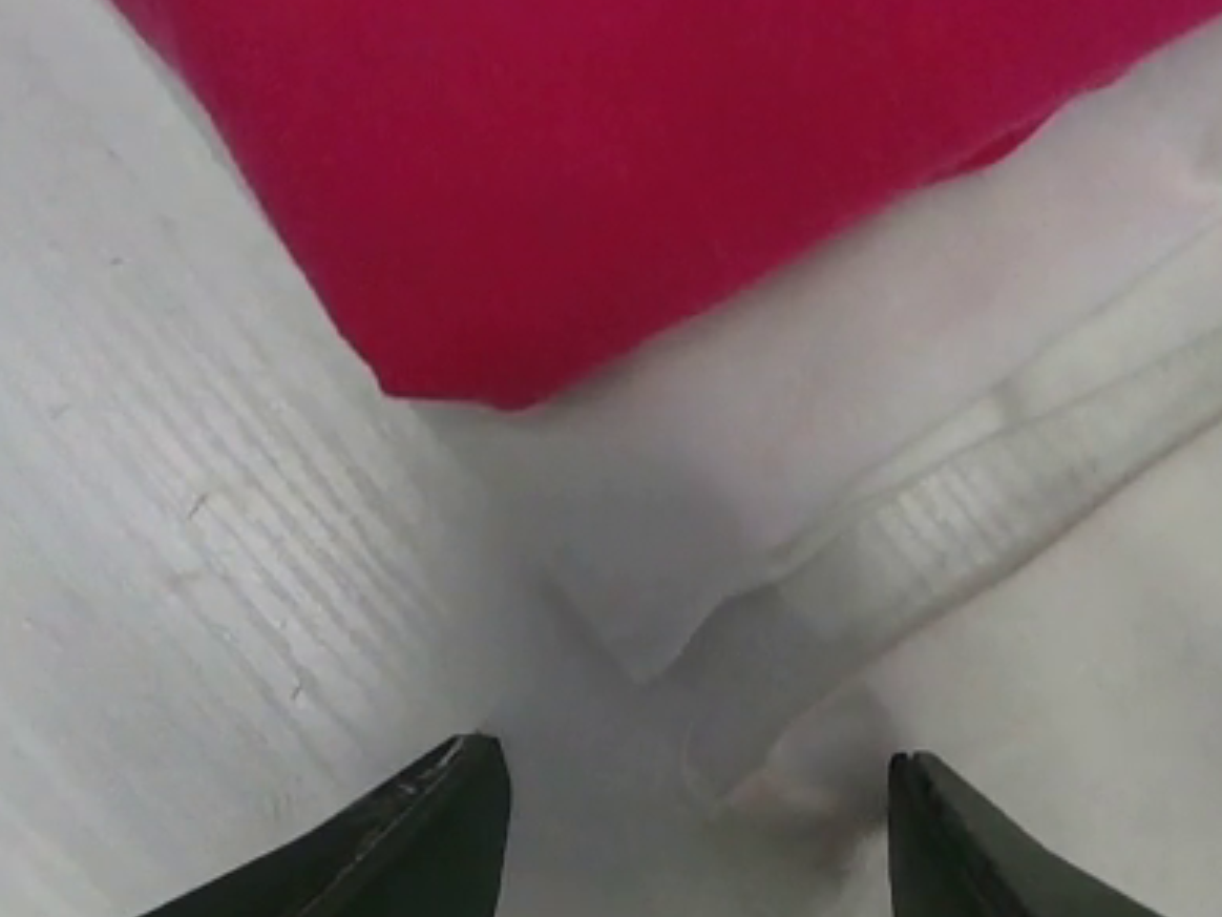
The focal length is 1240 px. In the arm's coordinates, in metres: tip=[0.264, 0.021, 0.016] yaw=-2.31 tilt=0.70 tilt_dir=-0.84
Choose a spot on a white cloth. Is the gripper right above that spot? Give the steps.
White cloth: pixel (666, 490)
Going straight down, the gripper lands at: (690, 762)
Offset right in the image ≈ -0.003 m
Offset up in the image ≈ 0.035 m
Image right, in the arm's axes = (cos(yaw), sin(yaw)) = (cos(-2.31), sin(-2.31)) = (-0.674, -0.739)
Image up, in the arm's axes = (-sin(yaw), cos(yaw)) = (0.739, -0.674)
Move = offset right × image right + offset up × image up = -0.003 × (-0.674, -0.739) + 0.035 × (0.739, -0.674) = (0.028, -0.021) m
Goal = tip + move = (0.264, 0.021) + (0.028, -0.021) = (0.292, 0.000) m
Length of the move = √(0.028² + (-0.021)²) = 0.035 m
Lined up (within 0.02 m)? 0.035 ≥ 0.02, so no
